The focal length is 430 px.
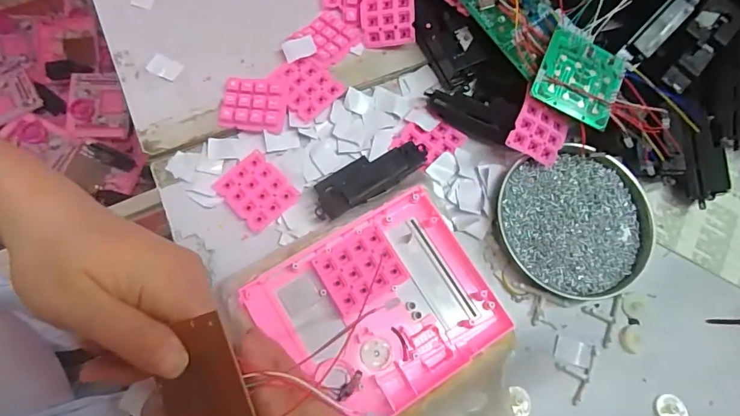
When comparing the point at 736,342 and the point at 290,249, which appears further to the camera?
the point at 736,342

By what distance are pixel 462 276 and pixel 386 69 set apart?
8.26 inches

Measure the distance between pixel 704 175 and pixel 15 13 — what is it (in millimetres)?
1460

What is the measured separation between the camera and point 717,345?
1.228 feet

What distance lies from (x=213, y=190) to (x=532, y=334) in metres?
0.299

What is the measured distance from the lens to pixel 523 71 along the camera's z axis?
37.6 cm

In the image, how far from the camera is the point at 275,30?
1.376 feet

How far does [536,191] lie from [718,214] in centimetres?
18.0

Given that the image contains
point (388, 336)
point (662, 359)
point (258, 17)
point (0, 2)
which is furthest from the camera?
point (0, 2)

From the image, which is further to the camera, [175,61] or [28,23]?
[28,23]

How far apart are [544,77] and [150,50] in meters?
0.358

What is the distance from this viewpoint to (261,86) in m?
0.385

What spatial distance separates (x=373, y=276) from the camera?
13.05 inches

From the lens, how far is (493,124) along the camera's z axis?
391mm

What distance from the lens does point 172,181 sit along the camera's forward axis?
378 millimetres

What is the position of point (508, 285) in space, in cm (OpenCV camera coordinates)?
(11.9, 6.7, 37.2)

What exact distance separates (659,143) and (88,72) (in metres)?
1.169

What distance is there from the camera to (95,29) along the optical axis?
3.511 ft

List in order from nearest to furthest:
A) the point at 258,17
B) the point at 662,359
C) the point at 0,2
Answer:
the point at 662,359 → the point at 258,17 → the point at 0,2

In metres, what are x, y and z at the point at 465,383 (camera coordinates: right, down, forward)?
(0.071, 0.131, 0.322)

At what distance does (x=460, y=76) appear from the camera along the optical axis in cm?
39.8

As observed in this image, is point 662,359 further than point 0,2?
No

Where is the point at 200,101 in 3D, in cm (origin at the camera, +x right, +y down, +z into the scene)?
(-15.3, -9.6, 39.0)
